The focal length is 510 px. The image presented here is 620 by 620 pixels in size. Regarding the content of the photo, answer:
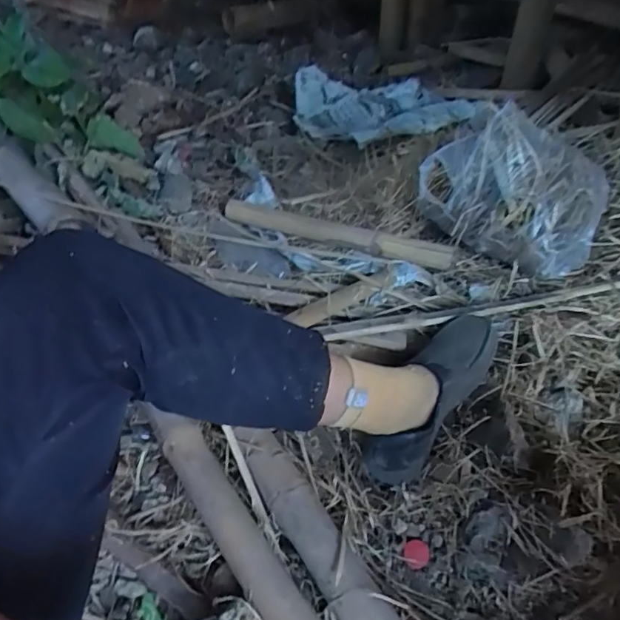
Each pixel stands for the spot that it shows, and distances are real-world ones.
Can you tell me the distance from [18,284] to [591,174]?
2.760 ft

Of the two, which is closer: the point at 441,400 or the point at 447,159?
the point at 441,400

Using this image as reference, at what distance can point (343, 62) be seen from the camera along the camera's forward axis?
1651 millimetres

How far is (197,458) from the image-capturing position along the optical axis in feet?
1.996

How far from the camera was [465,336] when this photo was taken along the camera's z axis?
0.711m

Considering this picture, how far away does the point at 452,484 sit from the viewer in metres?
0.627

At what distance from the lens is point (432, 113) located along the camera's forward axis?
132.5cm

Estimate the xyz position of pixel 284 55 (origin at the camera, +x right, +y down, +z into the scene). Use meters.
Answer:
(-0.087, -0.865, 1.725)

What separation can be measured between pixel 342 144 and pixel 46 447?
104.6 centimetres

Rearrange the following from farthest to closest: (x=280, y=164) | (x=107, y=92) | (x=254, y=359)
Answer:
(x=107, y=92), (x=280, y=164), (x=254, y=359)

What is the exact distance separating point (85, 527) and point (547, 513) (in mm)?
508

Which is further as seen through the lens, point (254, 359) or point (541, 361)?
point (541, 361)

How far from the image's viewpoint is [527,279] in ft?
2.740

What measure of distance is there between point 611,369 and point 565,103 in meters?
0.873

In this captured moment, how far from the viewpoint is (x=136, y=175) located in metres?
1.028

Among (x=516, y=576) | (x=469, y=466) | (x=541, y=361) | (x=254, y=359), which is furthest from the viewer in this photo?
(x=541, y=361)

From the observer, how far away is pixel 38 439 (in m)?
0.346

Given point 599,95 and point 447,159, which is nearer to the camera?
point 447,159

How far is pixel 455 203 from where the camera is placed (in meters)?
0.892

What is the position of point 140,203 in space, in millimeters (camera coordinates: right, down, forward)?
(-325, -204, 975)

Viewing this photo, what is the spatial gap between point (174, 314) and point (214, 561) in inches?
11.45

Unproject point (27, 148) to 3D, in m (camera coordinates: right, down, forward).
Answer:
(-0.569, -0.325, 1.022)

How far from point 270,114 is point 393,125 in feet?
1.259
